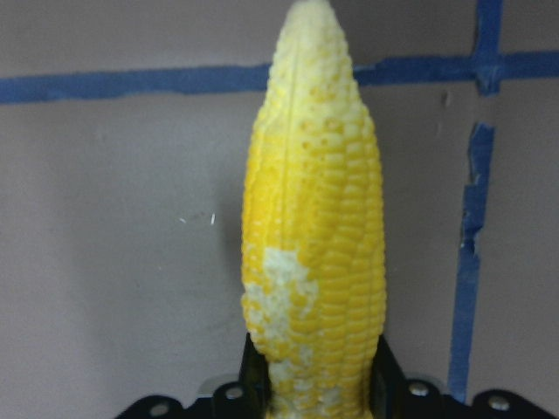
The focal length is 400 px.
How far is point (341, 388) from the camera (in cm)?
12.4
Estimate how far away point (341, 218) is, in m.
0.113
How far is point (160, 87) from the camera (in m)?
0.160
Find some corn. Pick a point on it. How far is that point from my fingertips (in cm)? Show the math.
Where the fingertips would meet: pixel (313, 356), depth: about 16.0 cm
Corn: pixel (315, 296), depth: about 11.8 cm
Ahead = object depth - fingertip depth = 11.8 - 16.0 = -4.2 cm
Right of the fingertips: about -0.3 cm
Down from the fingertips: about -3.3 cm
Straight-line distance = sqrt(ahead^2 + right^2 + down^2) = sqrt((-4.2)^2 + (-0.3)^2 + (-3.3)^2) = 5.3 cm
